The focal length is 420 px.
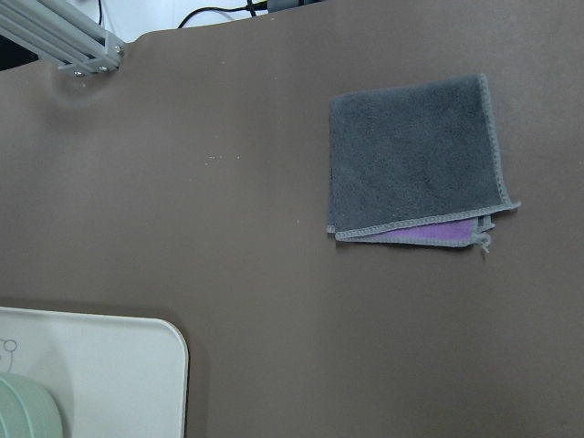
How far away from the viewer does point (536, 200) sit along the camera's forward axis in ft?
0.997

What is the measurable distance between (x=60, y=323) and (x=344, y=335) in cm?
29.5

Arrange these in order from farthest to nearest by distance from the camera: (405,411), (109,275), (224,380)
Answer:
(109,275) > (224,380) > (405,411)

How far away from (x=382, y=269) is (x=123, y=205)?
10.40 inches

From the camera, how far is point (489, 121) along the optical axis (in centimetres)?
31.1

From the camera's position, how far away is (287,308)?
1.165 feet

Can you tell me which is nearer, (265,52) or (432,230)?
(432,230)

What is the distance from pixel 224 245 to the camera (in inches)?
15.06

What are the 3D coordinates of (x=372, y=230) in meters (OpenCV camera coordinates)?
(0.062, 0.010, 0.331)

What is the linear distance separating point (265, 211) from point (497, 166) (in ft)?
0.621

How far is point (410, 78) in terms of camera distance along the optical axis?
0.345 meters

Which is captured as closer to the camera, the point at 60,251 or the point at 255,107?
the point at 255,107

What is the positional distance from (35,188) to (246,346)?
305 millimetres

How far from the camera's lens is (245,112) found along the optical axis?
1.287 ft

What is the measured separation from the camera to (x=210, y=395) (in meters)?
0.368

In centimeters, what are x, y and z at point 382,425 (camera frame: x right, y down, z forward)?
(6.8, 15.7, 31.9)

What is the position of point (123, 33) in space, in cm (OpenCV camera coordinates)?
(-24.1, -26.2, 59.9)

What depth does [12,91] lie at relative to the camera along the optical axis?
0.501m

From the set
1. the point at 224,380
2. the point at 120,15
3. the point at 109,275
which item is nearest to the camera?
the point at 224,380

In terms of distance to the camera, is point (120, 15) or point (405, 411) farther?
point (120, 15)

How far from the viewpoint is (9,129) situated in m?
0.495

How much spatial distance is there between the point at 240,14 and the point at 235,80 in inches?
7.27

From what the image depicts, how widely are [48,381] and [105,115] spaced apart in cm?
28.1
